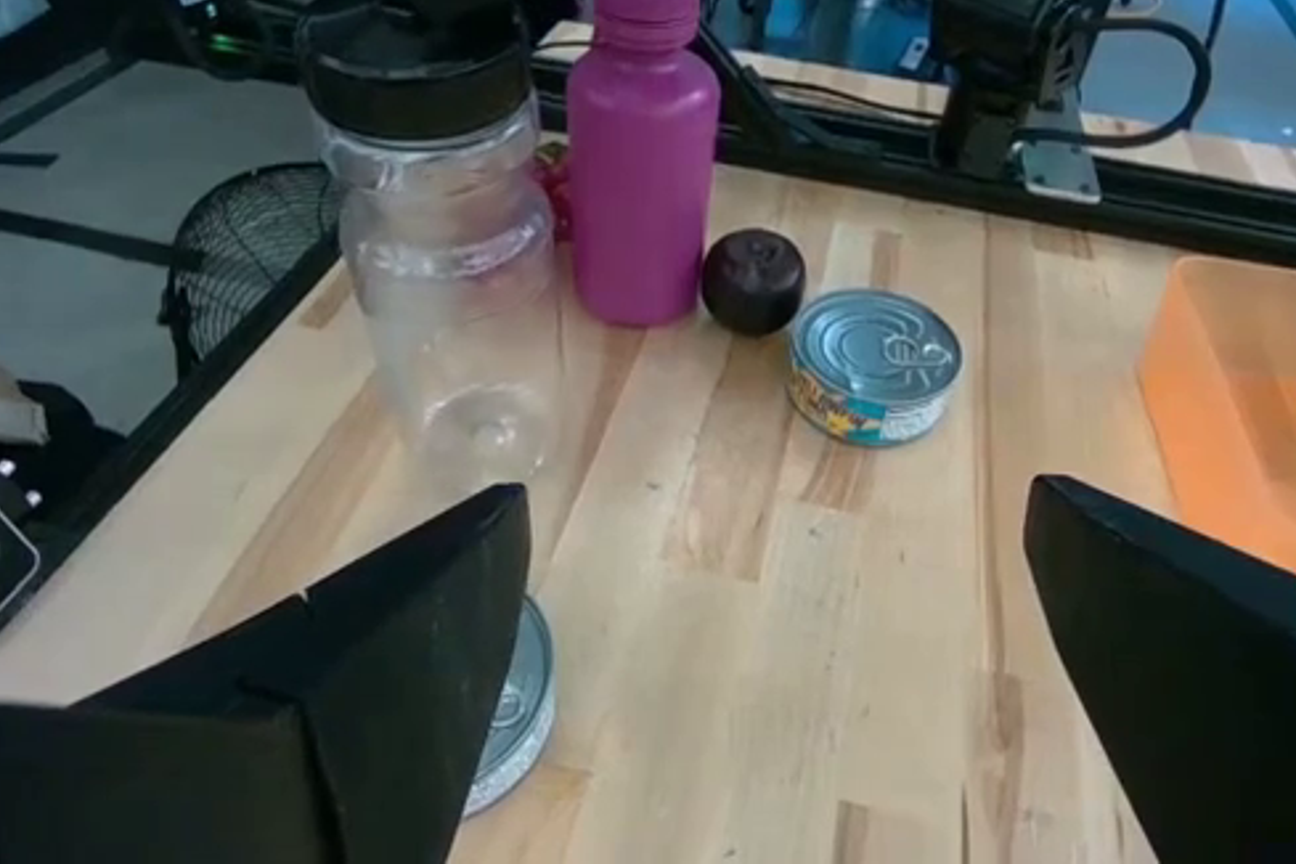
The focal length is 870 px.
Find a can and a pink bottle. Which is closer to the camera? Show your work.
Can: pixel (875, 351), depth ≈ 42.6 cm
Pink bottle: pixel (642, 86), depth ≈ 38.7 cm
Depths: 38.7 < 42.6
Closer: pink bottle
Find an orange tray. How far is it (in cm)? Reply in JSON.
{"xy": [1289, 361], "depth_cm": 48.0}
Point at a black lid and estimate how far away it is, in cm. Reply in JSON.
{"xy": [412, 80], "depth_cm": 24.1}
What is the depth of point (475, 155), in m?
0.27
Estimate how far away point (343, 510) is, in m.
0.37
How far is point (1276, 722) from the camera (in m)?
0.07
